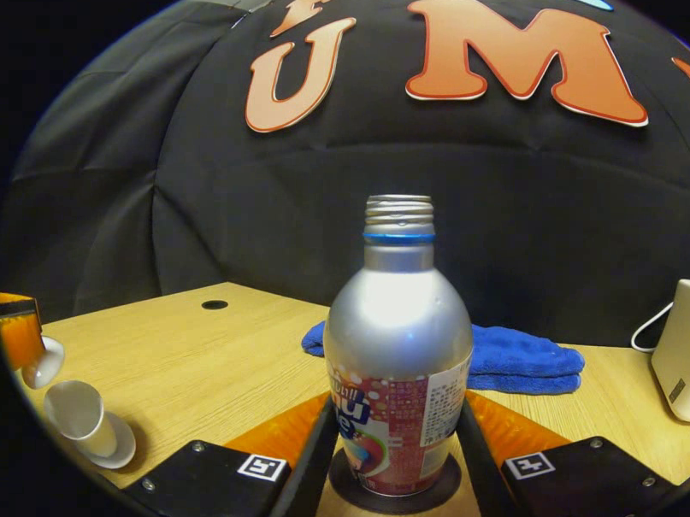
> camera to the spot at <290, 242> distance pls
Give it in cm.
about 47.0 centimeters
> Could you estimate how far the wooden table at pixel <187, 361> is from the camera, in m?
about 0.257 meters
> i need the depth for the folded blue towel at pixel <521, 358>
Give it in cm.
about 21.5 centimeters
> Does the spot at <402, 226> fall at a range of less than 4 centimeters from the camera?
no
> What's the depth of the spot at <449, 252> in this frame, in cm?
about 33.2 centimeters
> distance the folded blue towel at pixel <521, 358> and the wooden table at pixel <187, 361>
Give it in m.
about 0.363 meters
